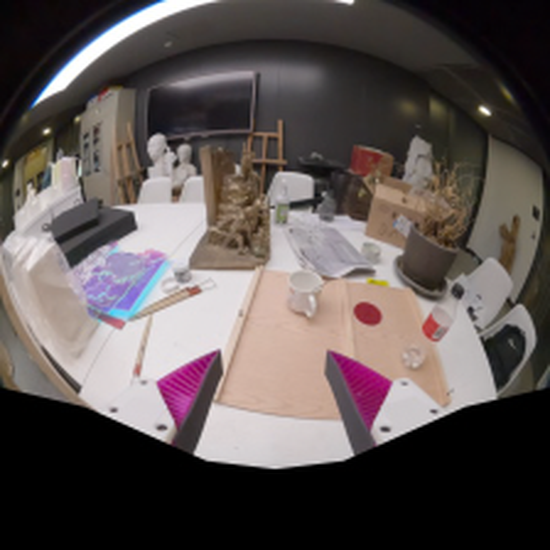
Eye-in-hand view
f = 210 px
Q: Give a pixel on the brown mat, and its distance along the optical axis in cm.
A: (295,357), 45.6 centimeters
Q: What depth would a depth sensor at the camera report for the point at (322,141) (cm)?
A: Roughly 211.3 centimeters.
